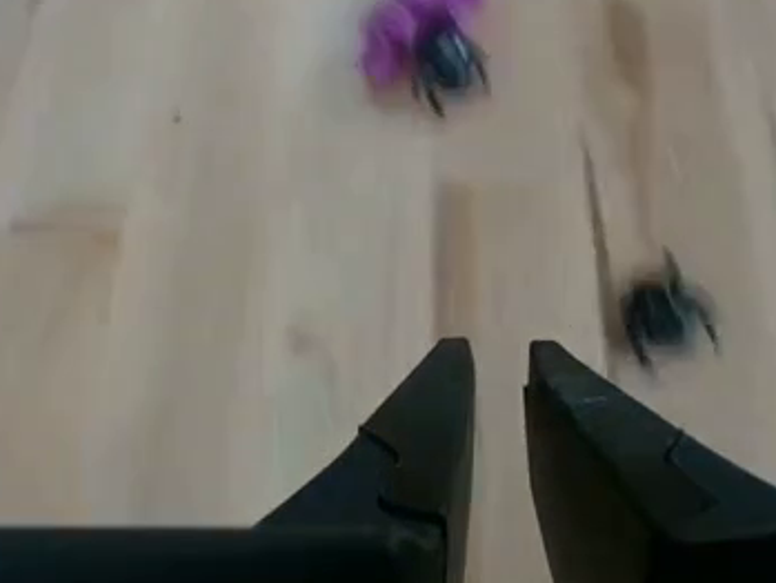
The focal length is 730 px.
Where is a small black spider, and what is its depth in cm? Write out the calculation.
Position in the image: (665, 305)
Edge pixels: (622, 317), (707, 297)
Span in the image = sqrt((707 - 622)^2 + (317 - 297)^2) = 87 px
True span ≈ 2.3 cm
Distance from the camera = focal length * true span / span in the image = 730 * 2.3 / 87 = 19.3 cm
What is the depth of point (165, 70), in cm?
22.5
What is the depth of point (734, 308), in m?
0.188
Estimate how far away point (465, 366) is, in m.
0.096
